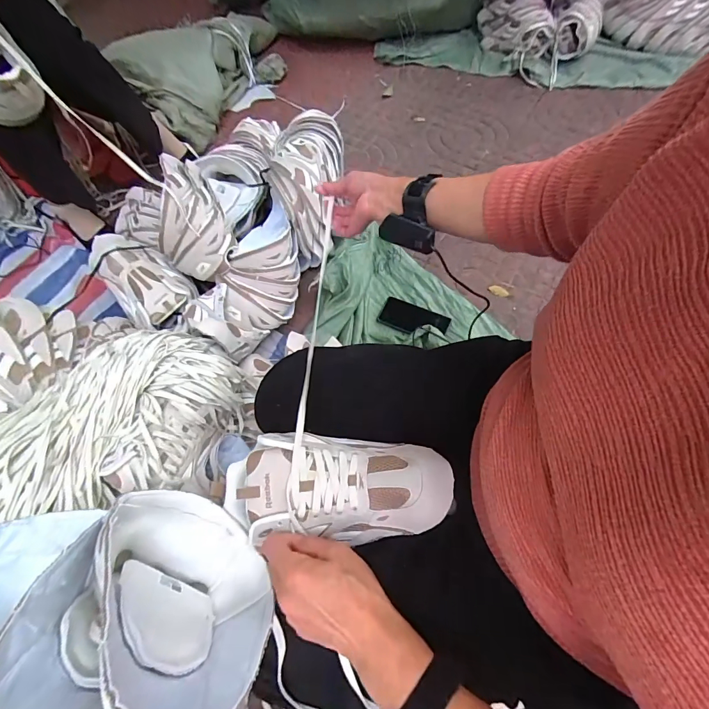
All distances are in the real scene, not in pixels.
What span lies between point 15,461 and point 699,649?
650 millimetres

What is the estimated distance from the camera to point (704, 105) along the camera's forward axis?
0.197m

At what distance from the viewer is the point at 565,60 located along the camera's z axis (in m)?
1.255

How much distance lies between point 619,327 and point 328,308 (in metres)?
0.684

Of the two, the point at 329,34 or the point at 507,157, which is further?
the point at 329,34

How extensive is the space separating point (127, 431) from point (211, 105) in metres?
1.042

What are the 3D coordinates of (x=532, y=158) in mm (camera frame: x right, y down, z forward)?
(531, -587, 1167)

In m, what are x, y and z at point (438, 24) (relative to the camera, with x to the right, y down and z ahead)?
(0.279, -1.094, 1.294)

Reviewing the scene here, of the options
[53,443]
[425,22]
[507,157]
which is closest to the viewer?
[53,443]

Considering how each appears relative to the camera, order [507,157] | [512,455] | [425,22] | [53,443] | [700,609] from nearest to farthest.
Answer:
[700,609] → [512,455] → [53,443] → [507,157] → [425,22]

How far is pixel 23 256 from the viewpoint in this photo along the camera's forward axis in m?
1.009

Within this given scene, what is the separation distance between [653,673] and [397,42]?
1.675m

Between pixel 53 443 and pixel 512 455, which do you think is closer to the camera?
pixel 512 455

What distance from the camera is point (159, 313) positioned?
780mm

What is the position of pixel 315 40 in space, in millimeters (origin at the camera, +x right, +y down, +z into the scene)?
(-131, -1062, 1320)

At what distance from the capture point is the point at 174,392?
0.585 metres

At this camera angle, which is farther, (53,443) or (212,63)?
(212,63)

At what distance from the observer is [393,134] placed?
1210 mm

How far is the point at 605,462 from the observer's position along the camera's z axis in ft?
0.705

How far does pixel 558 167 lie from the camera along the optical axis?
35.9 centimetres

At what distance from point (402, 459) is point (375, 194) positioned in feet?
1.149

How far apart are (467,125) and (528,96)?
24.5cm

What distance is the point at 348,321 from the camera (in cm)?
87.9
